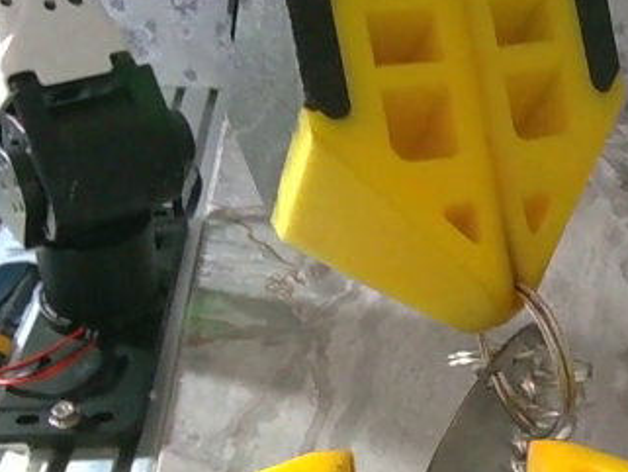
Find the real distance, not the image one, between the surface at (331, 112) and the surface at (345, 265). (in inches) A rough figure will do. Answer in a sentence. -> The Euclidean distance from the surface at (331, 112) to the surface at (345, 265) measures 1in.
depth of the surface at (345, 265)
(in inches) A rough figure will do. Answer in a sentence. -> The distance from the camera to the surface at (345, 265) is 5in.
In the actual world, the surface at (10, 243) is how far from the surface at (124, 210)? (in inches) A rough figure will do. Answer in a sentence. -> The distance separating the surface at (10, 243) and the surface at (124, 210) is roughly 7in.
Given the surface at (173, 161) and the surface at (10, 243), return the one closer to the camera. Answer in a sentence. -> Between the surface at (173, 161) and the surface at (10, 243), the one closer to the camera is the surface at (173, 161).
If you measured straight from the surface at (411, 28) to the surface at (173, 161) with a ruler, what would you get? (in inches) A rough figure will do. Answer in a sentence. -> Taking depth into account, the surface at (411, 28) and the surface at (173, 161) are 12in apart.
